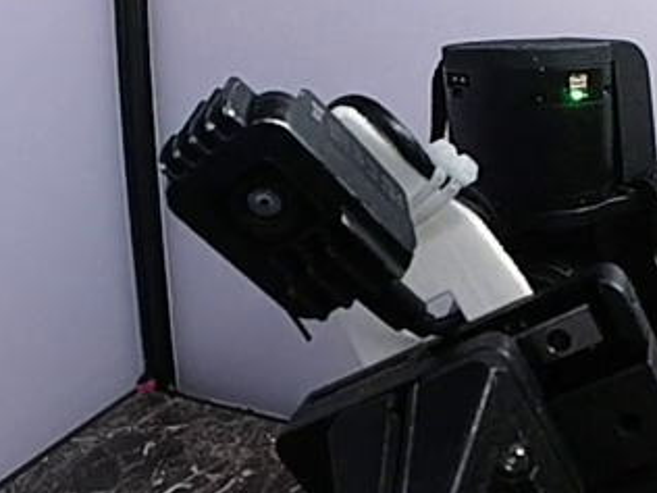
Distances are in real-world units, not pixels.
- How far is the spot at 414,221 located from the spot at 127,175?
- 760 mm
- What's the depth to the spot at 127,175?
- 874 mm
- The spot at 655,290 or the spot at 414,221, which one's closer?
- The spot at 414,221
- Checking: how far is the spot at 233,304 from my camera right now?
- 895 mm
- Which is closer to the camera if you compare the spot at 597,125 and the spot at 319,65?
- The spot at 597,125
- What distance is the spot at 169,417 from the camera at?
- 811 mm
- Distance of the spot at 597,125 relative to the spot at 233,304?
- 720 mm
